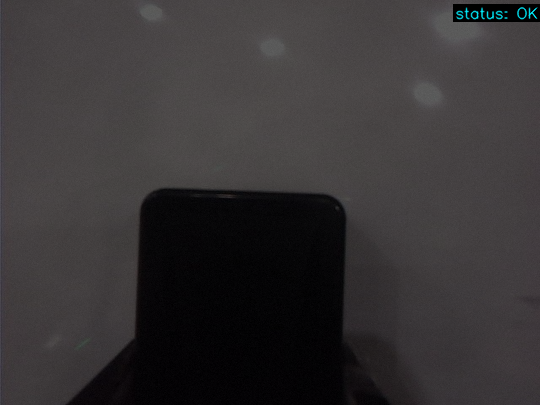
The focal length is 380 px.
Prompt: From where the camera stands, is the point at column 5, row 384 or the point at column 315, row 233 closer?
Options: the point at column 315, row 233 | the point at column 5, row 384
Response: the point at column 315, row 233

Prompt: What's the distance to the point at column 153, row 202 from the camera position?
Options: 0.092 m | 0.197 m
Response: 0.092 m

